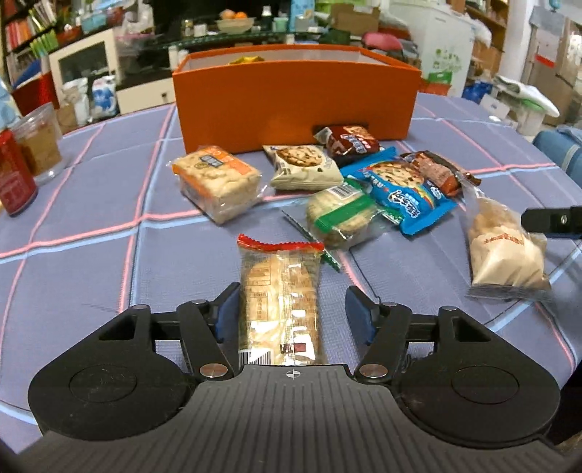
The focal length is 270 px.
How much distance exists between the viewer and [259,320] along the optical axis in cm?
13.3

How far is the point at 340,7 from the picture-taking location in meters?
1.26

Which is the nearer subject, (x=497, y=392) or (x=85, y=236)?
(x=497, y=392)

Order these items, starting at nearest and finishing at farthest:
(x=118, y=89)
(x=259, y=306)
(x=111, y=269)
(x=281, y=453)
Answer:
(x=281, y=453) < (x=259, y=306) < (x=111, y=269) < (x=118, y=89)

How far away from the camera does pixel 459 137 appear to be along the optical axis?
372 mm

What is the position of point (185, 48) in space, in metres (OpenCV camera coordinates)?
(-0.623, -1.000, 1.178)

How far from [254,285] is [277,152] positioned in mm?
147

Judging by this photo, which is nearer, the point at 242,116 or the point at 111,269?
the point at 111,269

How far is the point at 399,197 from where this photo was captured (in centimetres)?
21.1

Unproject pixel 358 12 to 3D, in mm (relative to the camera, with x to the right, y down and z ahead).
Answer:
(385, -1345, 1269)

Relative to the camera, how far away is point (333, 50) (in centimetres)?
37.2

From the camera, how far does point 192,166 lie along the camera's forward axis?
20.9cm

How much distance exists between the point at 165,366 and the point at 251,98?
9.93 inches

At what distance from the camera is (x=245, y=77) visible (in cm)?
22.9

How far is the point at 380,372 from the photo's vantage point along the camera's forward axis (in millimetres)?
61

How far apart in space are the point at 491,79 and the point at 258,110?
2736 millimetres

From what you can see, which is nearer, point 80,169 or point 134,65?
point 80,169

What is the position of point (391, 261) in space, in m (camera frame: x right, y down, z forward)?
(0.069, 0.024, 0.189)

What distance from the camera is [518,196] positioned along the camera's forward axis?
10.42 inches

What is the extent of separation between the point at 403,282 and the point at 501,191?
0.22 metres

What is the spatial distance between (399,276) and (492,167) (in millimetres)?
276

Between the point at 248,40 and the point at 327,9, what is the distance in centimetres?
63.9

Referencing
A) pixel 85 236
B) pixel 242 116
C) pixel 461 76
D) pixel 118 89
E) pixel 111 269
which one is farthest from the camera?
pixel 461 76
